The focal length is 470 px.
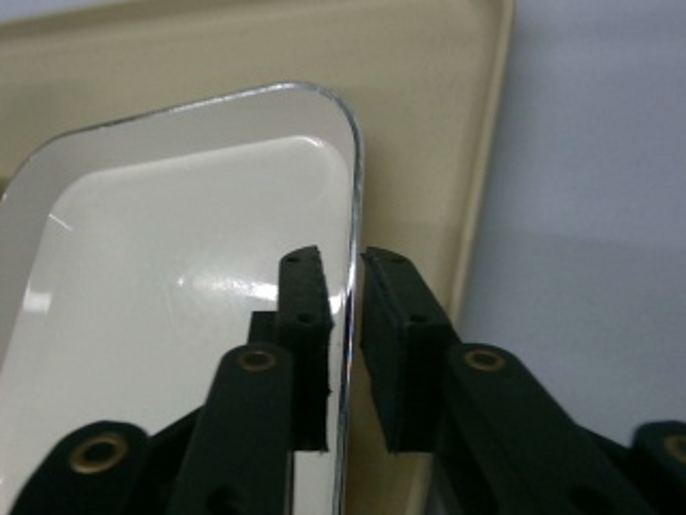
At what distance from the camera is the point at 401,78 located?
0.15 meters

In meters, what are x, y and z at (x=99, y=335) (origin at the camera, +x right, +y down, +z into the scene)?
(-0.087, 0.028, 0.159)

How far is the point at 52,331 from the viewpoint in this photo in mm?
167

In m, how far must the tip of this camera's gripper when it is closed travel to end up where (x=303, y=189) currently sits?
0.04

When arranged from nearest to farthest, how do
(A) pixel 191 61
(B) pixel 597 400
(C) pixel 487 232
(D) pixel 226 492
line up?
(D) pixel 226 492 < (B) pixel 597 400 < (C) pixel 487 232 < (A) pixel 191 61

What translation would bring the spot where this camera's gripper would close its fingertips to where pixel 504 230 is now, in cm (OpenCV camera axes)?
(4.4, -1.3, 1.5)

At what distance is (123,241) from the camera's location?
0.551 feet

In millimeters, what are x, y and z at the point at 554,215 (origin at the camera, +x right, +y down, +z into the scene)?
(54, -11, 125)

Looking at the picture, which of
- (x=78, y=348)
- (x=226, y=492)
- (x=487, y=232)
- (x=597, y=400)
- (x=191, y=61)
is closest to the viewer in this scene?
(x=226, y=492)

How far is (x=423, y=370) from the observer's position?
7.5 cm

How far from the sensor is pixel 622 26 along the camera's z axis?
137 millimetres

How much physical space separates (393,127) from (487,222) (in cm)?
4.3

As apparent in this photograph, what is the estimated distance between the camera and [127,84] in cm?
20.3

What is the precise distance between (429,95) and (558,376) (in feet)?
0.29

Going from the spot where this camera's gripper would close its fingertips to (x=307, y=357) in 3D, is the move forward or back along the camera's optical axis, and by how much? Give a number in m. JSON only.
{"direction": "back", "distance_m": 0.036}

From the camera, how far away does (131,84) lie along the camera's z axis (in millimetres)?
202

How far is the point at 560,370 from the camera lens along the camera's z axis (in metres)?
0.11

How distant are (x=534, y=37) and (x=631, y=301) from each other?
8.3cm

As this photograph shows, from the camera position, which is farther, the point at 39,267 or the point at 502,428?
the point at 39,267

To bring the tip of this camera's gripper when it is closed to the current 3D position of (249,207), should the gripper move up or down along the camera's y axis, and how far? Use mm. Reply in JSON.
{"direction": "up", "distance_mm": 23}

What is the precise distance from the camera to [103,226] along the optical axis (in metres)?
0.17

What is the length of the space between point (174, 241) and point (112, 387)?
53mm

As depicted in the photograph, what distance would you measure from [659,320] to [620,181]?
0.117 feet

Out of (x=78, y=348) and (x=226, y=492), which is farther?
(x=78, y=348)

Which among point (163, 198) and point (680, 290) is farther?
point (163, 198)

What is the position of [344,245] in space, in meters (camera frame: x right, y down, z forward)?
(0.000, -0.003, 0.125)

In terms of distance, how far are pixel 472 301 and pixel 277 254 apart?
5.5 cm
